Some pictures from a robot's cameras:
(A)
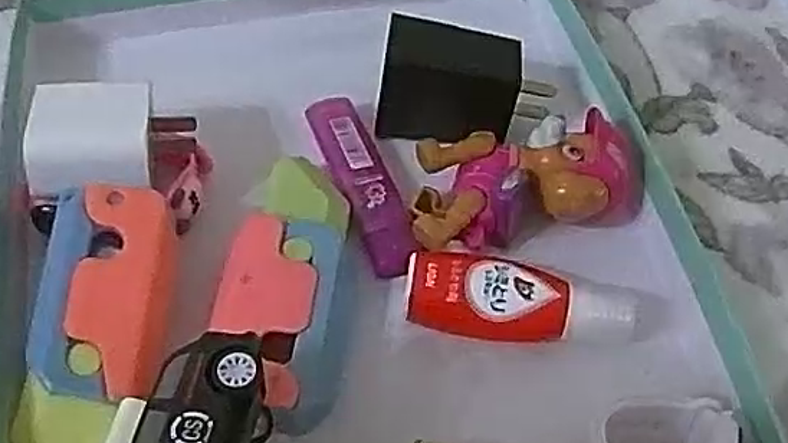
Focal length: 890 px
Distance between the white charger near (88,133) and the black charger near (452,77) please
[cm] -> 12.9
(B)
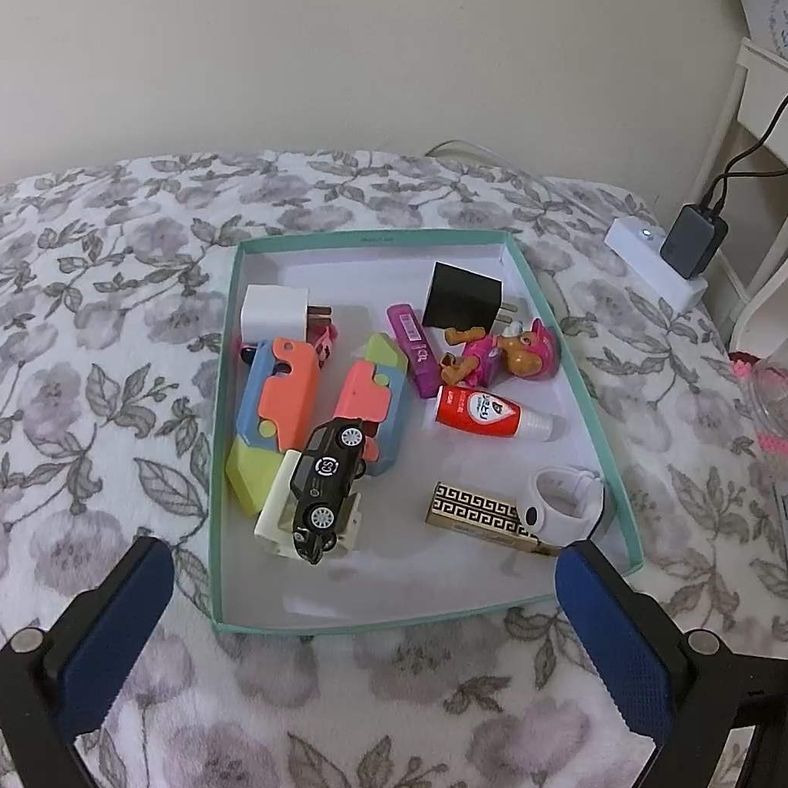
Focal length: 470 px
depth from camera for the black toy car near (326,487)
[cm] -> 21.2
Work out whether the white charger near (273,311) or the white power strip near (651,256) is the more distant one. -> white power strip
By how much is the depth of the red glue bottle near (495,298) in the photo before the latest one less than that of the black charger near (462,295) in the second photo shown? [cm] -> 4.2
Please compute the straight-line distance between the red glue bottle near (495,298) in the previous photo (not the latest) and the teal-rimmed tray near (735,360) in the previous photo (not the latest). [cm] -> 8.1
